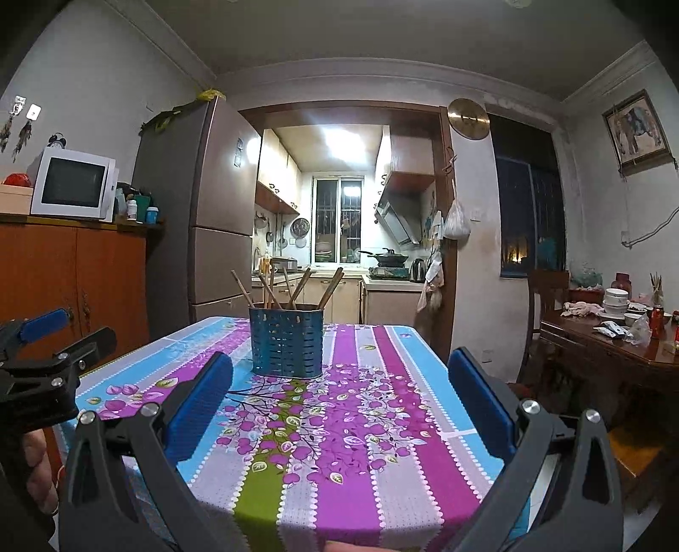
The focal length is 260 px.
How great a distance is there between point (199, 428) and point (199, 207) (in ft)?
3.789

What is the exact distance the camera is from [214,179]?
107.9cm

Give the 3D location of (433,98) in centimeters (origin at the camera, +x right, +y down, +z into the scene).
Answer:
(68.7, -135.6, 149.4)

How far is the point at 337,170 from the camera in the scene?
3660 mm

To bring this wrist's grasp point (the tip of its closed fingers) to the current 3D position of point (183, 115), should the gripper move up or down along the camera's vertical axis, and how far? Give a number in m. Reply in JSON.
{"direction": "up", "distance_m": 0.923}

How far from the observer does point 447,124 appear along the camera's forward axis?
4.946 ft

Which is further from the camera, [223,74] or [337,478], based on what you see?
[223,74]

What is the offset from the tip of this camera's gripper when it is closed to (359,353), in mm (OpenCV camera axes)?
(46, 145, 512)

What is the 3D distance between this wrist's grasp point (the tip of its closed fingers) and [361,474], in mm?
211

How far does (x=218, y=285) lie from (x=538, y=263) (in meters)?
2.242

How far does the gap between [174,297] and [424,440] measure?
1171mm

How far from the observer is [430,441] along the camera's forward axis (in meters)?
0.288

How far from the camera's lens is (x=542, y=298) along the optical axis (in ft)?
4.967

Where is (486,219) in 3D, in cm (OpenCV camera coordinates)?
(99.6, -41.9, 154.4)

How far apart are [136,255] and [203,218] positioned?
1.185 ft

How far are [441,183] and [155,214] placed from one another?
176.8cm

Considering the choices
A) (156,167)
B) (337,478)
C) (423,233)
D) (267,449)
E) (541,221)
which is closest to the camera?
(337,478)

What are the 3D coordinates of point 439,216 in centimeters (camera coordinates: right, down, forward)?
(67.9, -44.5, 167.8)

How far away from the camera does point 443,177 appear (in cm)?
162.9

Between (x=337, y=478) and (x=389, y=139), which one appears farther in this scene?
(x=389, y=139)

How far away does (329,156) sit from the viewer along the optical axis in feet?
10.254

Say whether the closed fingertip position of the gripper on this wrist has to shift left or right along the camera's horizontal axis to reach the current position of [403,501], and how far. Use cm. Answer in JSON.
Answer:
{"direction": "right", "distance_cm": 6.3}

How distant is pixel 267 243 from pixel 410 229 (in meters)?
1.935

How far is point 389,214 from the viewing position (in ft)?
9.281

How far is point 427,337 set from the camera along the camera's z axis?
6.254 ft

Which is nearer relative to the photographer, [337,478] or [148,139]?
[337,478]

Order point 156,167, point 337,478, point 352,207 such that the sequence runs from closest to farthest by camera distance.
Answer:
point 337,478 < point 156,167 < point 352,207
